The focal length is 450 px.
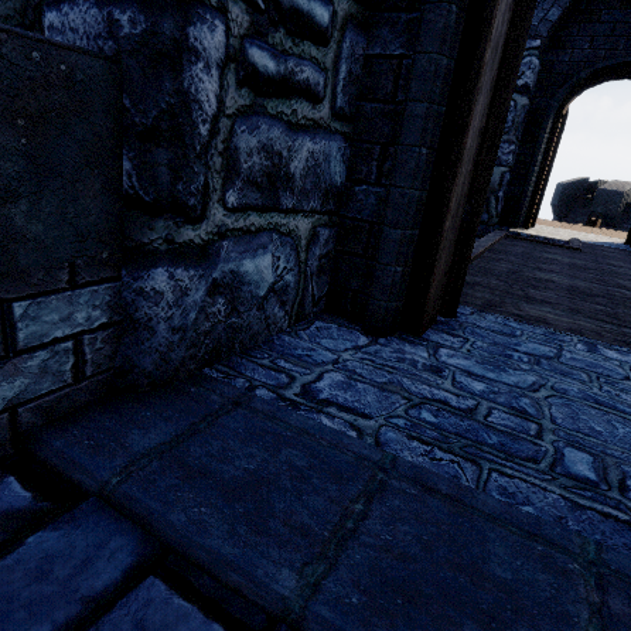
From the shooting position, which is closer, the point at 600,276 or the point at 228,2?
the point at 228,2

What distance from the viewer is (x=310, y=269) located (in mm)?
2277

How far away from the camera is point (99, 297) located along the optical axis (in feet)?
4.40

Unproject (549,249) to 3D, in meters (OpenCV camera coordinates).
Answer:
(3.22, -0.91, 6.34)

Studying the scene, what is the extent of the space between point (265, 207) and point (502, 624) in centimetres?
147

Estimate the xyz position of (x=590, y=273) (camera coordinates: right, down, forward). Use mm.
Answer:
(2951, -448, 4950)

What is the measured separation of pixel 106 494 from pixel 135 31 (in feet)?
3.90

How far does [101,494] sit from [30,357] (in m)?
0.42

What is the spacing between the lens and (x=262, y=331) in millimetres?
2045

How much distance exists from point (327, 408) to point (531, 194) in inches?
325

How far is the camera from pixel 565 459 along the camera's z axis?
152 cm

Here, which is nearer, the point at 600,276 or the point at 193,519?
the point at 193,519

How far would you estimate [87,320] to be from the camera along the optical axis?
1.32 metres

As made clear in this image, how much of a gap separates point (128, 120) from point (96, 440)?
89 cm

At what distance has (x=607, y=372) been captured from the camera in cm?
233

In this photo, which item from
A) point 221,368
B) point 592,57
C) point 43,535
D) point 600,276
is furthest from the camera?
point 592,57

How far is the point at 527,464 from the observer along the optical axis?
4.78 ft

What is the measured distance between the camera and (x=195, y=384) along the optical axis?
162 centimetres

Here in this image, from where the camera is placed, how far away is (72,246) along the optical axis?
1.21m

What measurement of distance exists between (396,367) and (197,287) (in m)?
0.96

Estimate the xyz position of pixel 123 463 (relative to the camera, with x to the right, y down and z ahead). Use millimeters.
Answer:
(-508, 391, 1184)

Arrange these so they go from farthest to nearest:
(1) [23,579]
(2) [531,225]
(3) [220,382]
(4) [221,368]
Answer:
1. (2) [531,225]
2. (4) [221,368]
3. (3) [220,382]
4. (1) [23,579]

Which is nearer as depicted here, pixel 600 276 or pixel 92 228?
pixel 92 228
